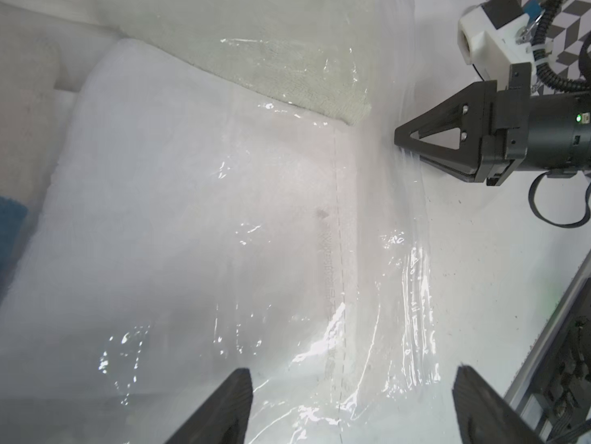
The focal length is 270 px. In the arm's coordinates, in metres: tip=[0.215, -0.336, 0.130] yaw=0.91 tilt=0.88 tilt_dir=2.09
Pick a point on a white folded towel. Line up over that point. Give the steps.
White folded towel: at (181, 220)
Spot straight below the gripper: (275, 342)
Gap right in the image ≈ -0.062 m
Gap up in the image ≈ 0.063 m
Image right, in the arm's axes = (cos(yaw), sin(yaw)) = (cos(0.91), sin(0.91)) = (0.614, 0.790)
Image up, in the arm's axes = (-sin(yaw), cos(yaw)) = (-0.790, 0.614)
Move = gap right × image right + gap up × image up = -0.062 × (0.614, 0.790) + 0.063 × (-0.790, 0.614) = (-0.088, -0.010) m
Goal = tip + move = (0.215, -0.336) + (-0.088, -0.010) = (0.127, -0.346) m
Length of the move = √((-0.088)² + (-0.010)²) = 0.089 m
Lined up already (within 0.02 m)? 0.089 ≥ 0.02, so no
